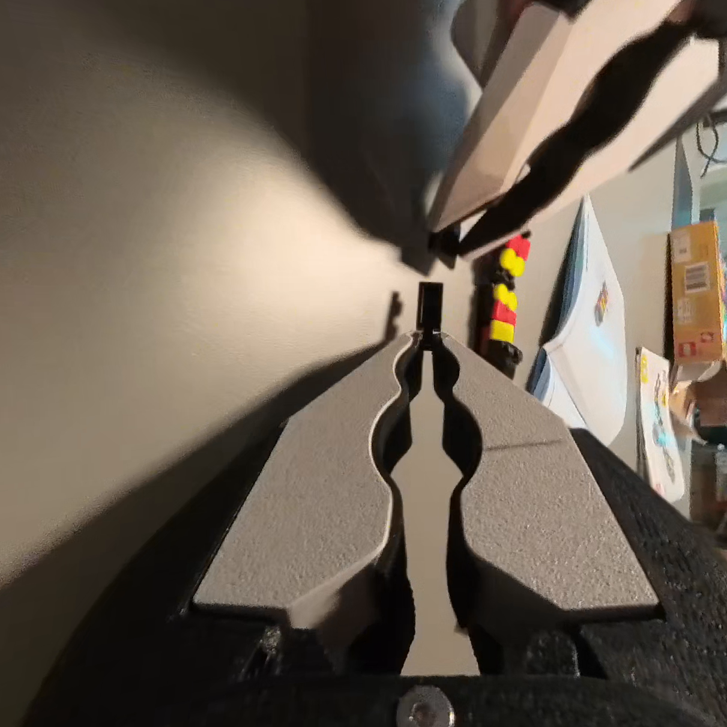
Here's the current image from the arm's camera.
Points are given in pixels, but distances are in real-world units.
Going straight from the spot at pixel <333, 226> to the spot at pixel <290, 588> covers 10.1 cm.
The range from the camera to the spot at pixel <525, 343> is 22.6 cm.
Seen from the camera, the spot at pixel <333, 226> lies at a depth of 14.1 cm.
